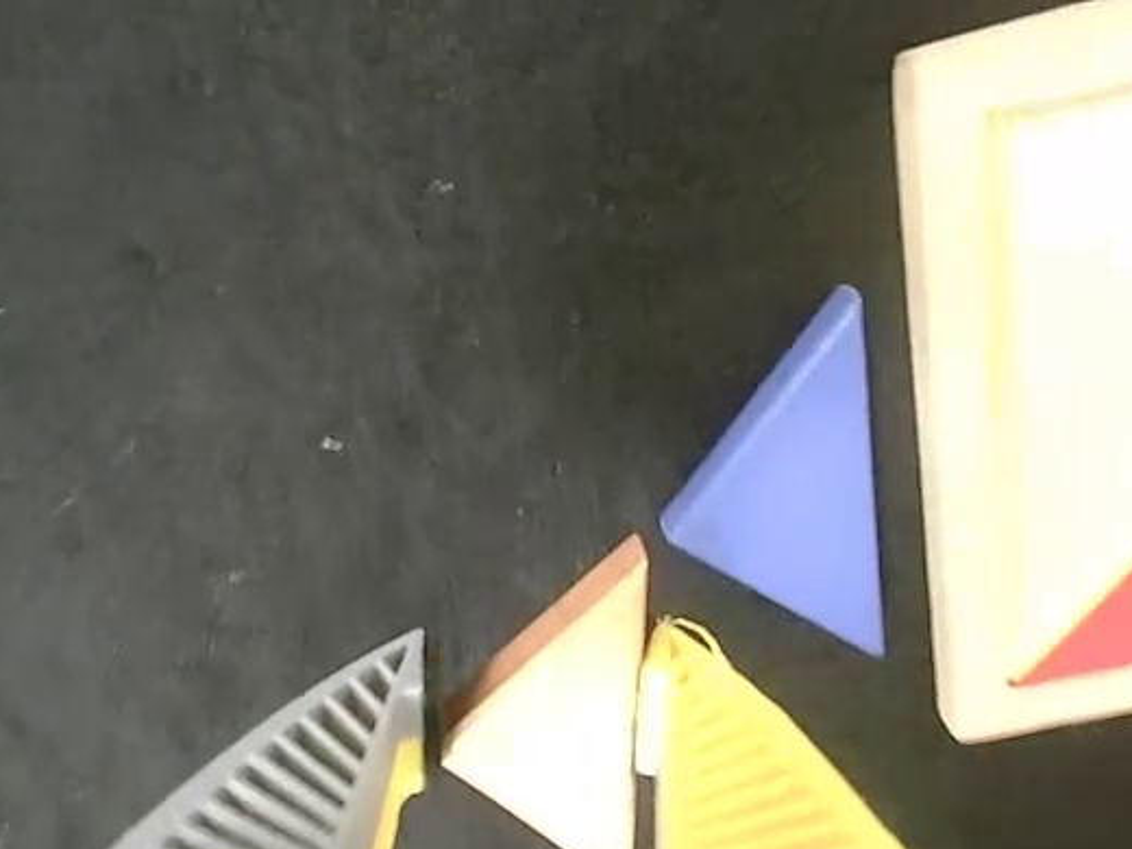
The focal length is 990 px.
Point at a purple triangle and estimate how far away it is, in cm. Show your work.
Location: (795, 499)
Endpoints: (686, 481), (873, 470)
Apparent span = √((873 - 686)² + (481 - 470)²) = 187 px
Real span ≈ 2.9 cm
Distance = focal length × real span / apparent span = 990 × 2.9 / 187 = 15.4 cm
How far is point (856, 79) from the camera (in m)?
0.136
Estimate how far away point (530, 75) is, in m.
0.135
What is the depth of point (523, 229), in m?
0.145
